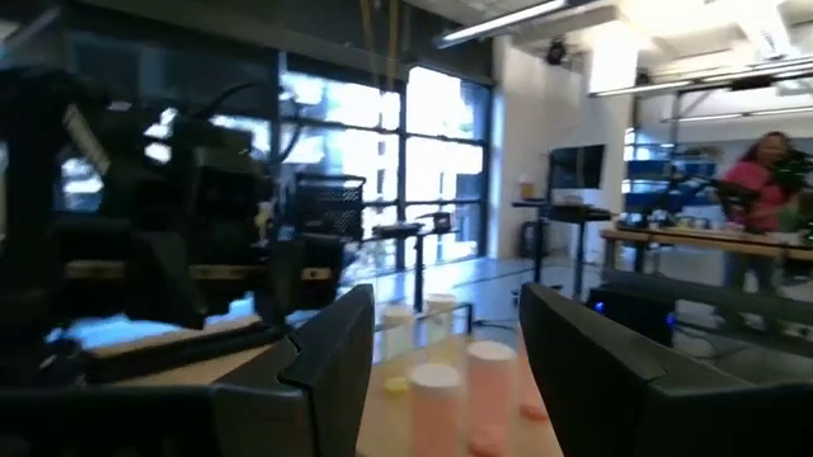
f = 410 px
How far must the jaws travel forward to reach the level of the pink bottle near (436, 381) in m?
Answer: 0.07 m
In gripper terms, how much left/right and up/down until the tool tip points at the pink bottle near (436, 381) in m?
Answer: Left by 0.00 m and down by 0.09 m
